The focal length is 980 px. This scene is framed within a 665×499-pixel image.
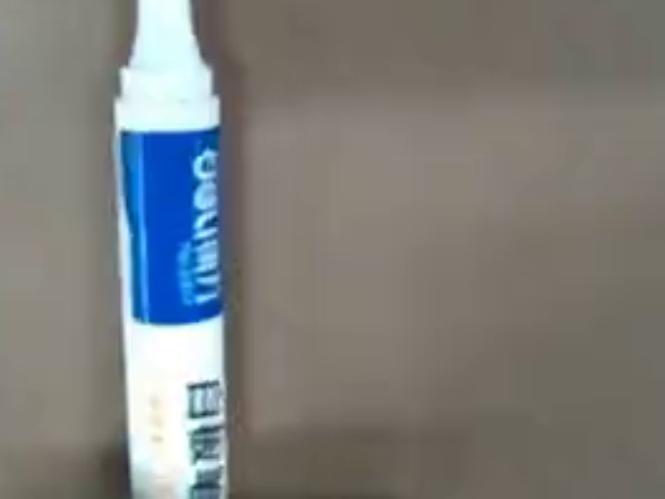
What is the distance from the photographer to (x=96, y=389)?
6.17 inches

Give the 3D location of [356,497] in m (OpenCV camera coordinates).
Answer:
(0.004, 0.041, 0.163)

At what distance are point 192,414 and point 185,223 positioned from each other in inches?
1.13

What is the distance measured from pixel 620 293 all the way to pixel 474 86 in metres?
0.040

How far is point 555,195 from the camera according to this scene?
0.493ft

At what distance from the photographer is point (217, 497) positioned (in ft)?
0.493

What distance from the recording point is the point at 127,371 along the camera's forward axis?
144 millimetres

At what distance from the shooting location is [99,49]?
0.143 meters

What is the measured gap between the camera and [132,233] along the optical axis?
0.137 metres

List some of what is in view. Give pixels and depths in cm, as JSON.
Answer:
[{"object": "marker", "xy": [172, 364], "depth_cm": 14.0}]

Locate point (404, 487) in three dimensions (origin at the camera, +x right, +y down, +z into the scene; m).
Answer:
(0.012, 0.040, 0.163)

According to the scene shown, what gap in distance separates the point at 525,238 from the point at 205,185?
50 mm

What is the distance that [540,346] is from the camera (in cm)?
15.7

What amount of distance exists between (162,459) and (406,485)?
0.043 meters

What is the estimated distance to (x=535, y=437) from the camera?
0.161 m
